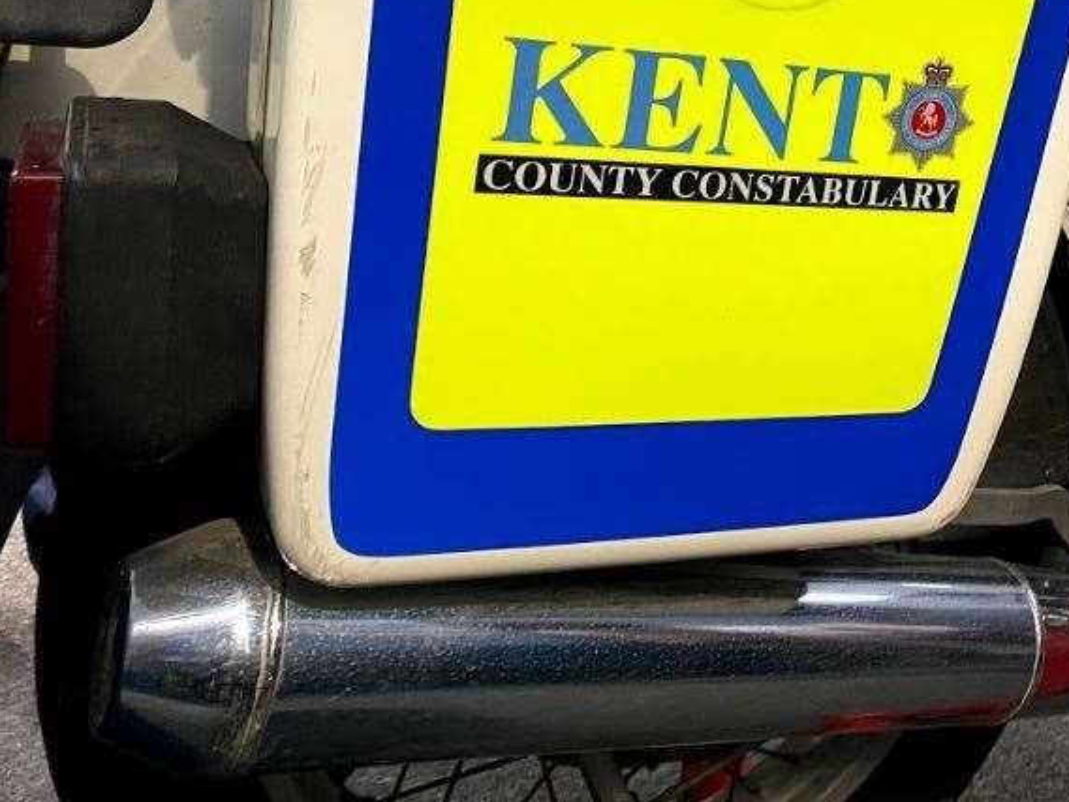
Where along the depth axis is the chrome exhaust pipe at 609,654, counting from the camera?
103.1 centimeters

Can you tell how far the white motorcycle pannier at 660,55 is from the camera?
95.9 centimeters

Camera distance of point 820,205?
101.3 centimeters

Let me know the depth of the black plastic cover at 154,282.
92.7 centimeters

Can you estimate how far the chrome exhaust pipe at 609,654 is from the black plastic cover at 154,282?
27.6 centimeters

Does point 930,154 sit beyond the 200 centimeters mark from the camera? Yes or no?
No

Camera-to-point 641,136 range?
96.4 centimeters

